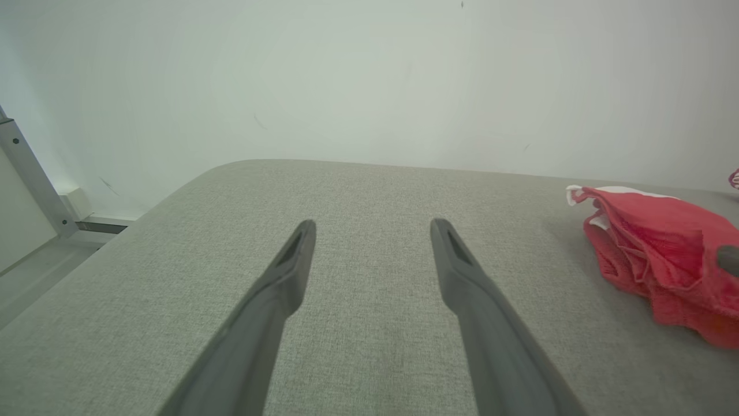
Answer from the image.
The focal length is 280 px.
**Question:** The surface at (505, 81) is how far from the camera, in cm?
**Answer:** 54.6

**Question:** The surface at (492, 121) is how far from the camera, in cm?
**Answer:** 58.7

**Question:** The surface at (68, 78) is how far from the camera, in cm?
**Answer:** 60.8

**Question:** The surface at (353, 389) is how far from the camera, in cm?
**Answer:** 17.9

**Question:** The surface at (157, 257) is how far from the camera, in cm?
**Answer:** 27.5

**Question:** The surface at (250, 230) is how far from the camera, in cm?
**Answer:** 30.3

